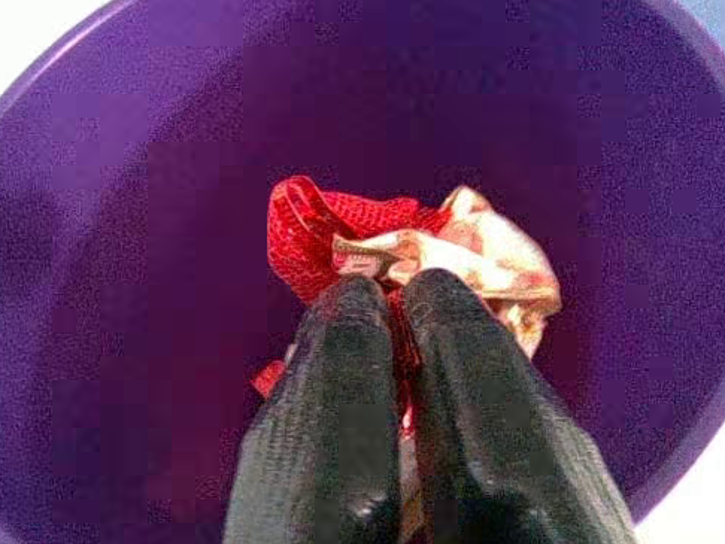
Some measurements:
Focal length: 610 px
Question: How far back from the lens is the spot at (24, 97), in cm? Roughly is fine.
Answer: 26 cm

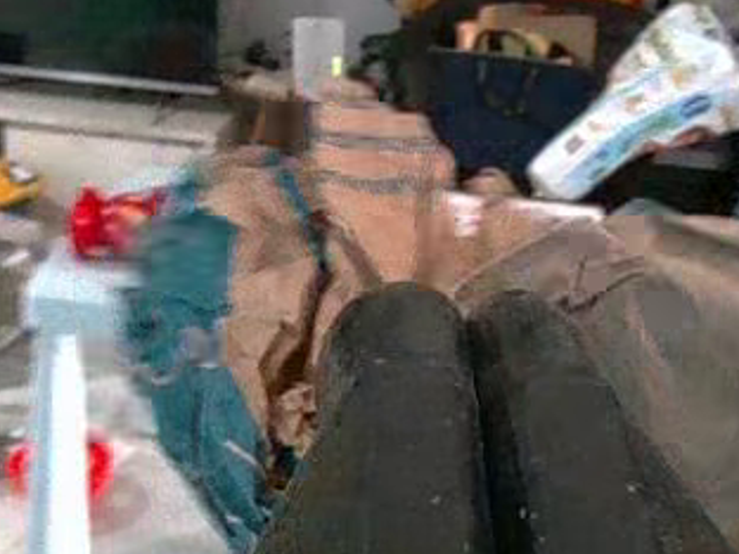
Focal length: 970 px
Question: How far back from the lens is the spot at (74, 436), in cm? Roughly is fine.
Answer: 114 cm

